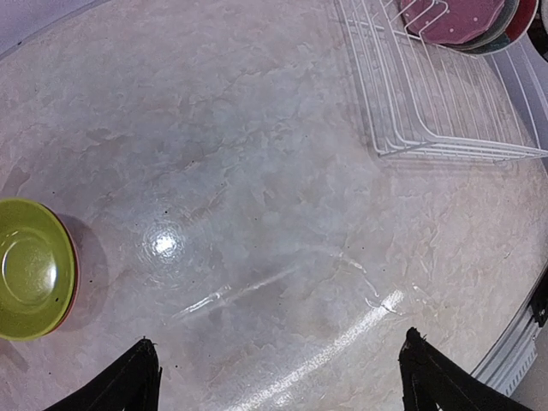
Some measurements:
**please estimate depth for the spot at pixel (122,153)
[meters]**
The depth is 0.278 m.

**Out of the spot at pixel (33,370) and the spot at pixel (497,62), which one is the farther away?**
The spot at pixel (497,62), I'd say.

**is the spot at pixel (365,290) behind the spot at pixel (80,259) depth-wise
Yes or no?**
Yes.

**Estimate how far the spot at pixel (497,62) lies from the spot at pixel (104,301) in the physical scene. [meters]**
The distance is about 0.780 m.

**Depth estimate for the spot at pixel (56,115), please. [meters]**
Approximately 0.267 m.

**Distance, the spot at pixel (365,290) to the spot at pixel (56,115) (meters)?**
0.393 m or so.

**Say the depth of the spot at pixel (104,301). [meters]**
Close to 0.249 m.

